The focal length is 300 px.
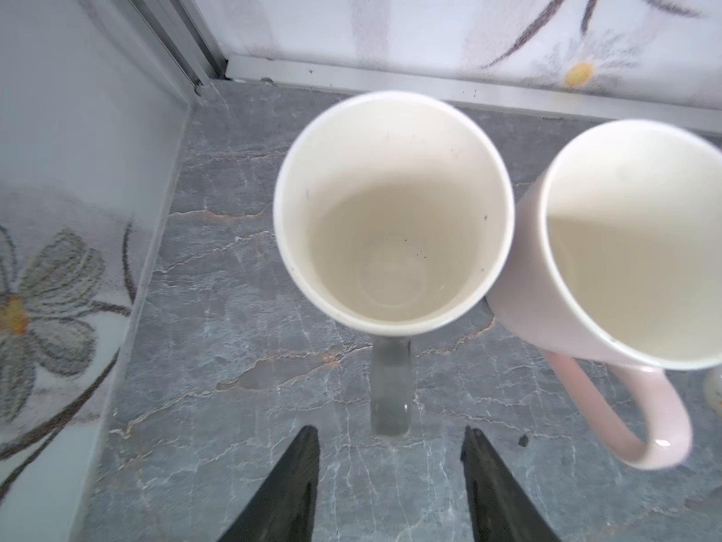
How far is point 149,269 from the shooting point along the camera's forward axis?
8.34 inches

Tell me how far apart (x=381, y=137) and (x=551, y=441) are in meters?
0.185

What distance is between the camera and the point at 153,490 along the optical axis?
0.182 m

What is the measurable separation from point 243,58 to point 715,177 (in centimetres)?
30.6

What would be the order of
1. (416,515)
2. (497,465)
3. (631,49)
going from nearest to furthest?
(497,465)
(416,515)
(631,49)

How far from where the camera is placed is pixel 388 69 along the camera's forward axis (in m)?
0.248

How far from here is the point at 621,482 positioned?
0.531ft

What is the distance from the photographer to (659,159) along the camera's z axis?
4.07 inches

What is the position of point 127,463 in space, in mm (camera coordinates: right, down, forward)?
(-130, 101, 186)

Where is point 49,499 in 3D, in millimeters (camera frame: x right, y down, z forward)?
(-177, 123, 194)

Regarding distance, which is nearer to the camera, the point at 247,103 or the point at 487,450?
the point at 487,450

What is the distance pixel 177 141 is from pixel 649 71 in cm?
37.8

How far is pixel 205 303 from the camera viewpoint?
20.4 centimetres

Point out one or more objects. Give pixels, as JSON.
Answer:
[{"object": "cream mug", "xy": [392, 211]}]

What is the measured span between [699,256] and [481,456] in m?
0.111

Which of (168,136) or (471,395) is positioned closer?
(471,395)

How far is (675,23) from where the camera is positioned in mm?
180

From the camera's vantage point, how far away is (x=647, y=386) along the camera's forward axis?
9.5 centimetres
